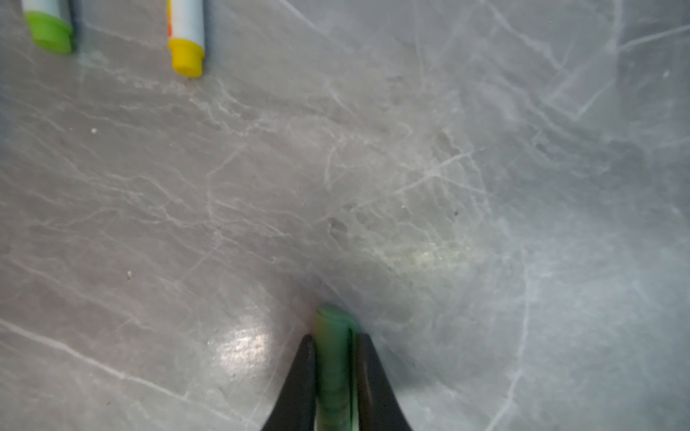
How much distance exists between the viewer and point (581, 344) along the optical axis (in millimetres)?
99

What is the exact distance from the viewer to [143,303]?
0.306 feet

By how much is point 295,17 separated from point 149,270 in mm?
103

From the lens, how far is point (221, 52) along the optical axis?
8.7 centimetres

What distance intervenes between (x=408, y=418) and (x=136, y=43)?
0.17 m

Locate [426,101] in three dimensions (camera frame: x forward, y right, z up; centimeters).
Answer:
(9.0, 3.3, 3.8)

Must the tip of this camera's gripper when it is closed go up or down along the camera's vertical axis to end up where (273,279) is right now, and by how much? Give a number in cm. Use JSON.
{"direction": "up", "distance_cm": 2.6}

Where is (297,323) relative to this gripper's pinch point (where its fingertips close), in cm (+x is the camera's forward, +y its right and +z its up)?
(0.1, -1.6, 0.9)

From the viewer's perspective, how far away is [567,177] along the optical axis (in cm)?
9.4

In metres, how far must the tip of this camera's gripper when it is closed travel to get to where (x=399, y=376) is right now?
0.03

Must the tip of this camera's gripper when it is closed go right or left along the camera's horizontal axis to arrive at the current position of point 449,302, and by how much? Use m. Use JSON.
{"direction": "right", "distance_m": 0.044}

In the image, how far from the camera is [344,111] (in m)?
0.09

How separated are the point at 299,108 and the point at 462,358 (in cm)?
11.3

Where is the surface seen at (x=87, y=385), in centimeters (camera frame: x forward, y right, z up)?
(9.5, -9.9, -6.5)

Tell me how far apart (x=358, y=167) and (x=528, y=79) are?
71 mm

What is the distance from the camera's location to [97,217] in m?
0.09

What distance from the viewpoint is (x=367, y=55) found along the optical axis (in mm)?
88

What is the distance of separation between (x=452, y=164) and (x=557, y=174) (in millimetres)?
42

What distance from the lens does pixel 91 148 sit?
88 mm

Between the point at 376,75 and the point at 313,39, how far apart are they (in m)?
0.03

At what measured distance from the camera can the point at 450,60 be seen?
0.09 m

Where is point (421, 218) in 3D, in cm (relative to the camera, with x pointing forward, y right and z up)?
(9.4, 3.2, -0.3)
